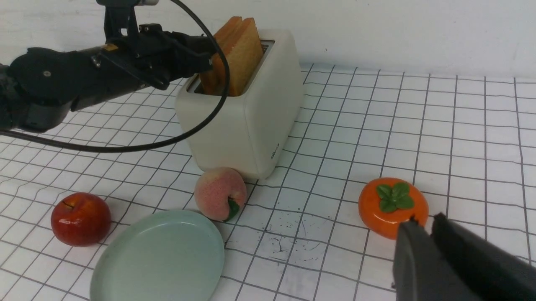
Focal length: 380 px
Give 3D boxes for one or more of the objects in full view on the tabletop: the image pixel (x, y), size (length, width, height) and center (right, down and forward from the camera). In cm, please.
- pink peach: [220, 193]; [7.3, 5.3, 6.8]; [-6.6, 7.2, 56.3] cm
- red apple: [80, 219]; [6.6, 6.5, 6.9]; [-27.3, 11.3, 57.9] cm

